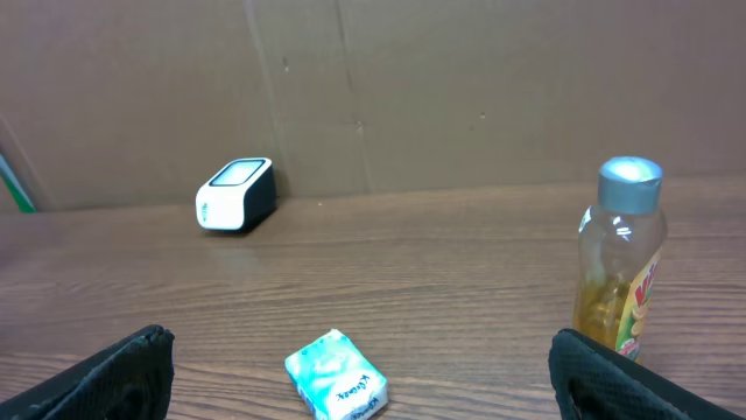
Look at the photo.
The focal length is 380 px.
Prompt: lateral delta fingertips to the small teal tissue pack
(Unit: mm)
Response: 26 millimetres left to line up with the small teal tissue pack.

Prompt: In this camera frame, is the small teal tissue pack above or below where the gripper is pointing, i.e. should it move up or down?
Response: Camera frame says down.

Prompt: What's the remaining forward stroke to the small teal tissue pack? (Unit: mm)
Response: That'd be 132 millimetres.

